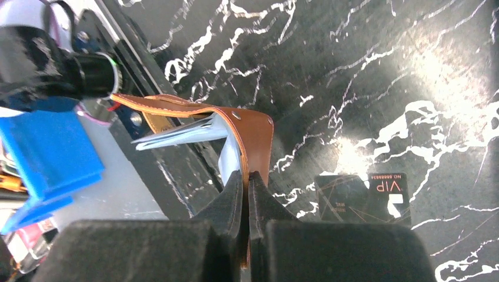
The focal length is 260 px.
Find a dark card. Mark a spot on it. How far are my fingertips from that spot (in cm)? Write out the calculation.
Where the fingertips would meet: at (246, 176), depth ≈ 14.9 cm
Dark card: at (356, 202), depth ≈ 25.5 cm
Forward = object depth - fingertip depth = 25.5 - 14.9 = 10.6 cm
Right of the fingertips ≈ 10.9 cm
Down from the fingertips ≈ 4.0 cm
Distance = √(forward² + right² + down²) = √(10.6² + 10.9² + 4.0²) = 15.7 cm
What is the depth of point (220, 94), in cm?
29.9
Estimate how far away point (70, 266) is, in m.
0.030
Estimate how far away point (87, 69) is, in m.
0.315
